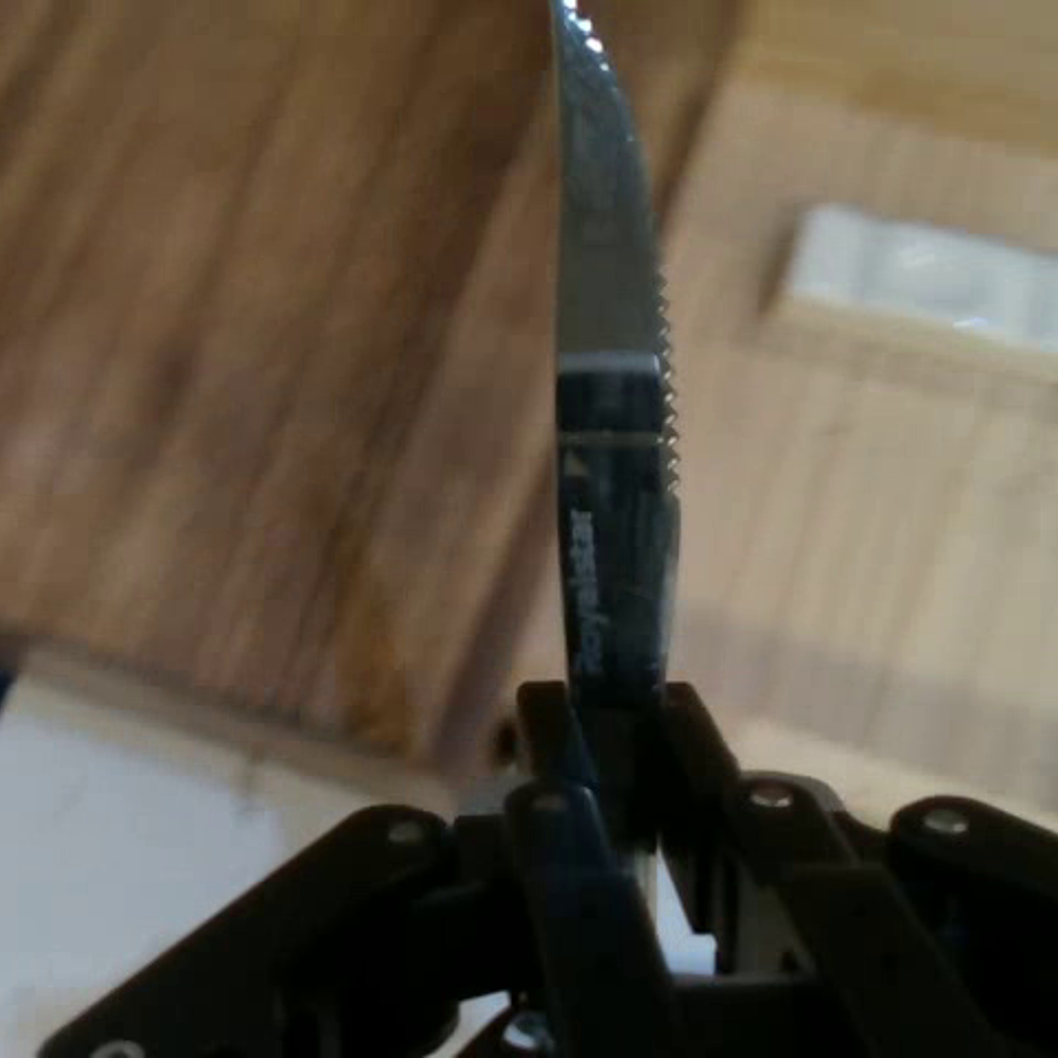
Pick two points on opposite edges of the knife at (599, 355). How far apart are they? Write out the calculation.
True size ≈ 1.4 cm
Endpoints: (556, 357), (669, 353)
Apparent size = √((669 - 556)² + (357 - 353)²) = 113 px
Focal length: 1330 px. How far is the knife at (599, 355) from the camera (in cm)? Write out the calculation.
Distance = focal length · true size / apparent size = 1330 · 1.4 / 113 = 16.5 cm
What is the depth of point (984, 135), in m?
0.516
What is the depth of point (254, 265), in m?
0.412
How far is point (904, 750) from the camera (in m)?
0.458
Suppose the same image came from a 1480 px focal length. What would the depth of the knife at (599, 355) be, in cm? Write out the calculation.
Distance = focal length · true size / apparent size = 1480 · 1.4 / 113 = 18.3 cm
